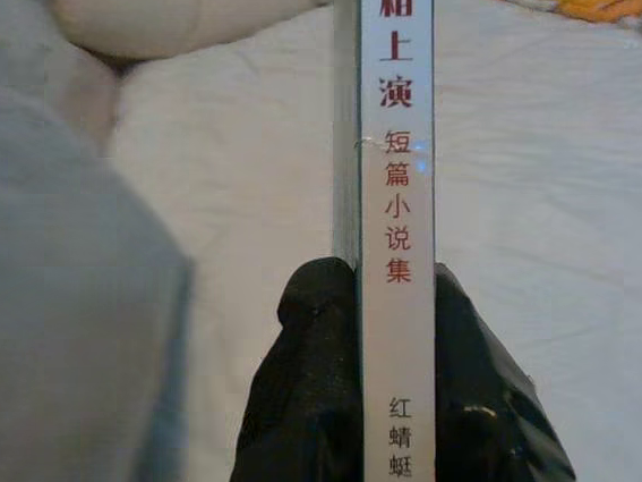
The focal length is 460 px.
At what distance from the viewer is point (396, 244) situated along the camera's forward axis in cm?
6.3

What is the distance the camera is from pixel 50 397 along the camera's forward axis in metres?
0.18

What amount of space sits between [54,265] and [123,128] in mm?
565

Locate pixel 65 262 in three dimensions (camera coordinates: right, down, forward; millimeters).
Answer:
(-124, 11, 225)

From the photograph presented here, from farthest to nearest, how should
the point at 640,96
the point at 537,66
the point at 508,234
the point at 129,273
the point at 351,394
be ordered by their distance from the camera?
the point at 537,66
the point at 640,96
the point at 508,234
the point at 129,273
the point at 351,394

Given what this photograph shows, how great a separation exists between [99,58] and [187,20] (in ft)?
0.61

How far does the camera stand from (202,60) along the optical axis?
0.87m

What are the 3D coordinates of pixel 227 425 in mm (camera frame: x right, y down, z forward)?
(-58, 114, 282)

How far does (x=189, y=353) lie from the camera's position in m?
0.34

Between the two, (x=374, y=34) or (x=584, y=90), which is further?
(x=584, y=90)

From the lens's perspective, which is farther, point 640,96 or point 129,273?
point 640,96

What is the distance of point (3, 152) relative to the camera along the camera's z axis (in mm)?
234

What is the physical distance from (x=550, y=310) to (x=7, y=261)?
1.021ft

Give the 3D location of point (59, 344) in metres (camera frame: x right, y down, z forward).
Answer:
(-0.111, 0.044, 0.198)

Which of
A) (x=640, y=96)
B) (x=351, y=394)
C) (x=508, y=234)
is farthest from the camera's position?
(x=640, y=96)

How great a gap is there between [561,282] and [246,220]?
0.939 feet

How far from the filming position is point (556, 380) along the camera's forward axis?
268 millimetres

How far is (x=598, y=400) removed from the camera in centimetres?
25.4

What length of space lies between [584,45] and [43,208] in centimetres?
66.5

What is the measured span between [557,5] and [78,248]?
2.606 ft

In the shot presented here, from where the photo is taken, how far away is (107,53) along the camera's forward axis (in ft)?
3.07

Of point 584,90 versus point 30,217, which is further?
point 584,90

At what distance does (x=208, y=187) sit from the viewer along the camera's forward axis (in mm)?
524
